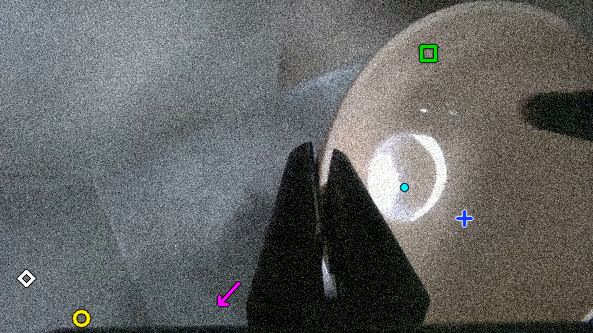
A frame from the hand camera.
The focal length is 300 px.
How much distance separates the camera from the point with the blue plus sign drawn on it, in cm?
16.9 centimetres.
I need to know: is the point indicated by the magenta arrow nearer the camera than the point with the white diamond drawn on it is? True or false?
False.
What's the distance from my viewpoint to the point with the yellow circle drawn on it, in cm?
47.0 centimetres.
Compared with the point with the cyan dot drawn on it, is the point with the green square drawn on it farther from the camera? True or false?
False.
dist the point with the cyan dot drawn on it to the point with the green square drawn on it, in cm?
7.3 centimetres.
